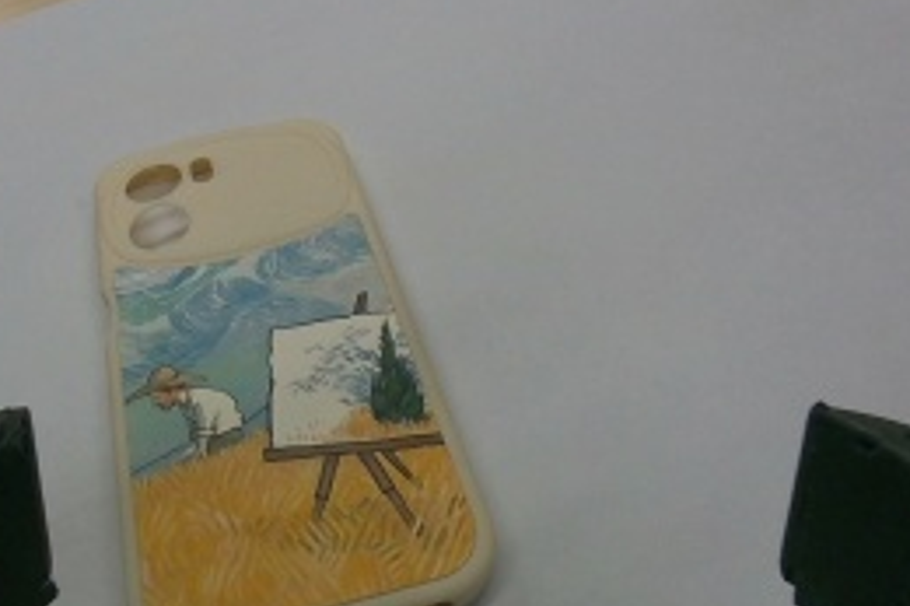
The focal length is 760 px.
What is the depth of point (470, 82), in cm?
29.0
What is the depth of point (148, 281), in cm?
22.0
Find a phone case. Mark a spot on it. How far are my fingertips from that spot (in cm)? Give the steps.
Where the fingertips would meet: pixel (418, 429), depth ≈ 11.4 cm
Phone case: pixel (309, 541), depth ≈ 16.9 cm
Ahead = object depth − fingertip depth = 16.9 − 11.4 = 5.5 cm
Right of the fingertips ≈ -1.9 cm
Down from the fingertips ≈ 2.8 cm
Distance = √(ahead² + right² + down²) = √(5.5² + (-1.9)² + 2.8²) = 6.5 cm
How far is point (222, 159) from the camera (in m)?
0.25
